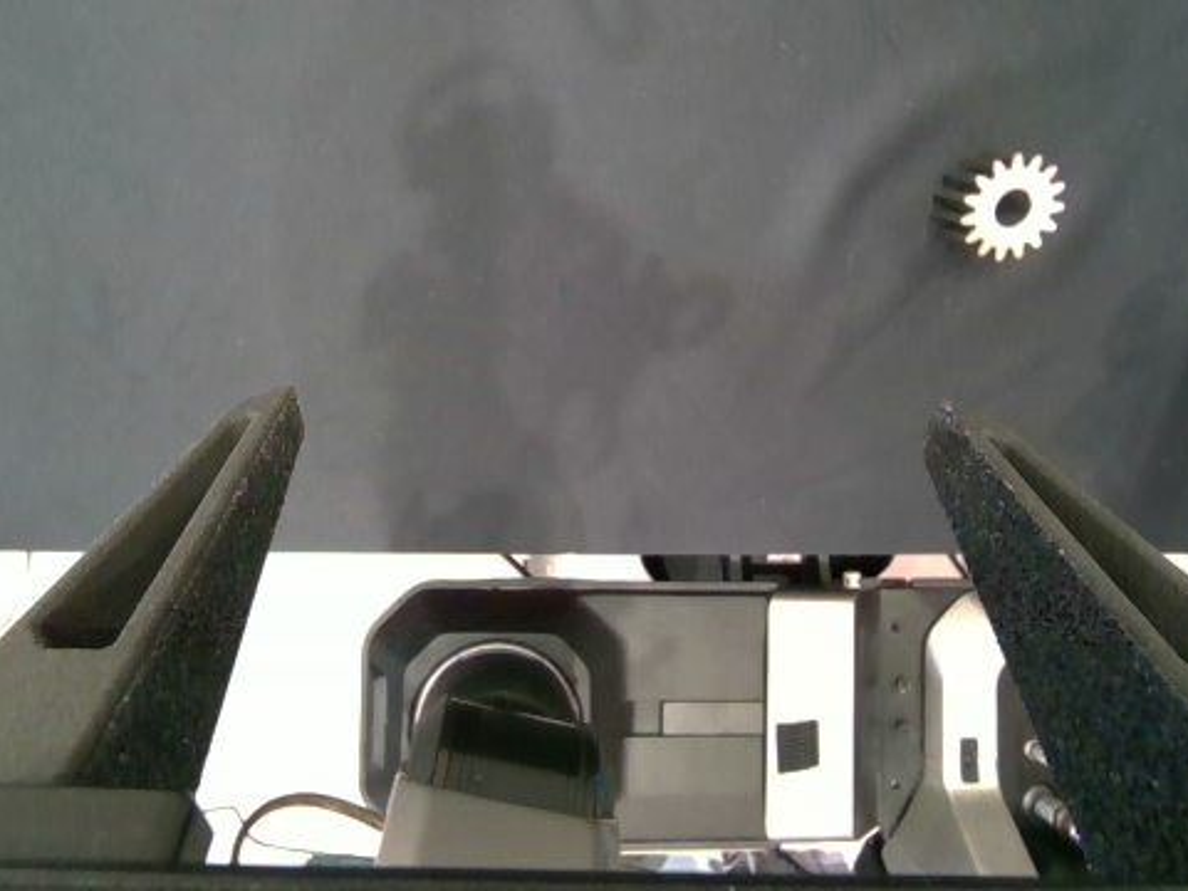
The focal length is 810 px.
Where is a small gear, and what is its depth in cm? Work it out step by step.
Pixel: (996, 201)
Opposite edges: (998, 157), (998, 261)
Span in pixels = 261 - 157 = 104 px
Physical span ~ 4.1 cm
Distance = focal length * physical span / span in pixels = 810 * 4.1 / 104 = 31.9 cm
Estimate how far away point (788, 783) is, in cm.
48.3
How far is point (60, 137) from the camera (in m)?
0.316
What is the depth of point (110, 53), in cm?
30.5
